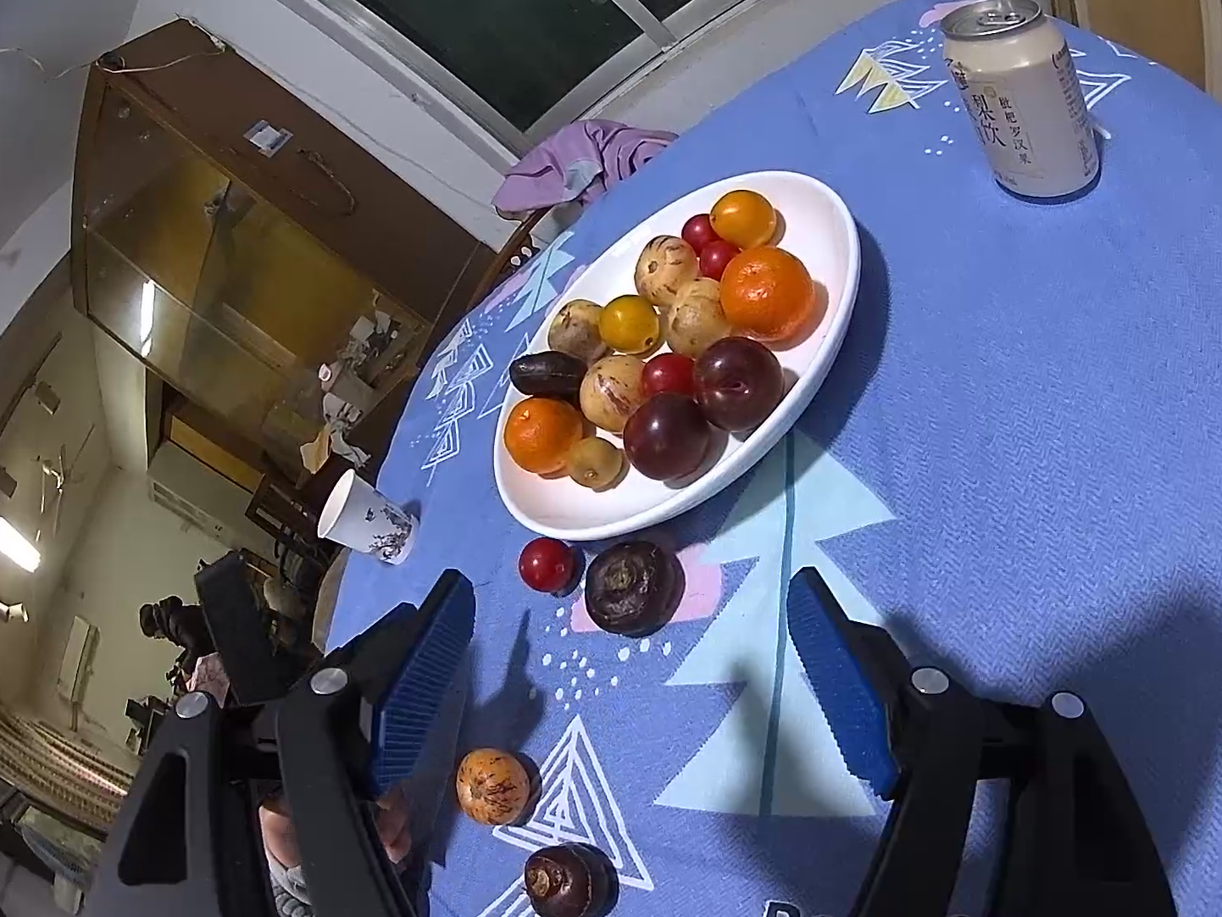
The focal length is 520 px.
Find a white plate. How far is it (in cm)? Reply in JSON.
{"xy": [820, 231], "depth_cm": 25.3}
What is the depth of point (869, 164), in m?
0.28
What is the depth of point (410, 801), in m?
0.27
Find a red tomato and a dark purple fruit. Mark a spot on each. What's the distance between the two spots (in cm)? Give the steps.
Red tomato: at (547, 560), depth ≈ 25.7 cm
Dark purple fruit: at (740, 380), depth ≈ 20.7 cm
Difference in the image plane ≈ 12.1 cm
Depth difference = 25.7 − 20.7 = 5.0 cm
Straight-line distance = √(difference in the image plane² + depth difference²) = √(12.1² + 5.0²) = 13.1 cm
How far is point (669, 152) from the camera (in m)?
0.50
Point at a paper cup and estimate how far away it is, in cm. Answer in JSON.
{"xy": [358, 519], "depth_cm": 42.1}
